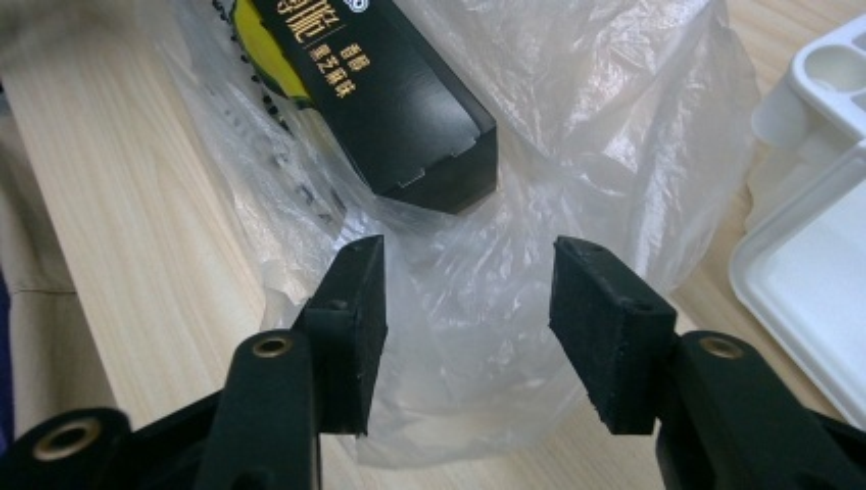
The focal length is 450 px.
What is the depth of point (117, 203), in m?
0.244
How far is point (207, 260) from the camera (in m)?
0.221
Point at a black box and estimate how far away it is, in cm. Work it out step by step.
Location: (382, 92)
Endpoints: (332, 128), (422, 36)
Apparent span = sqrt((422 - 332)^2 + (128 - 36)^2) = 129 px
Physical span: about 5.4 cm
Depth = focal length * physical span / apparent span = 450 * 5.4 / 129 = 18.8 cm
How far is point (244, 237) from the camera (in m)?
0.222
